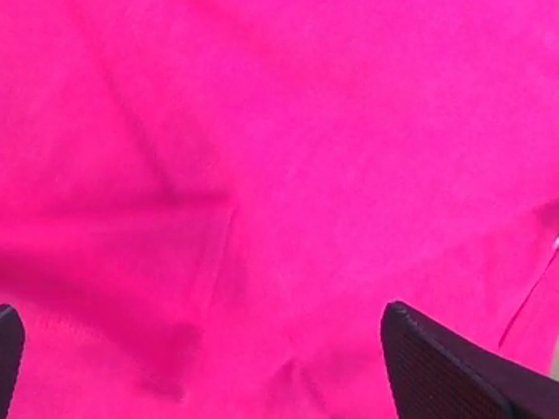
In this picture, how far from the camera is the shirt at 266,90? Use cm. 21.6 centimetres.
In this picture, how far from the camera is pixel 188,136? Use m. 0.212 metres.
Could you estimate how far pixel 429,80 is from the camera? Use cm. 23.3 centimetres.
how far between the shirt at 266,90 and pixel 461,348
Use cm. 12.7 centimetres.
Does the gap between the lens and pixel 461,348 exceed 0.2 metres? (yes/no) No.
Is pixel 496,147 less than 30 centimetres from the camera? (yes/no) Yes.
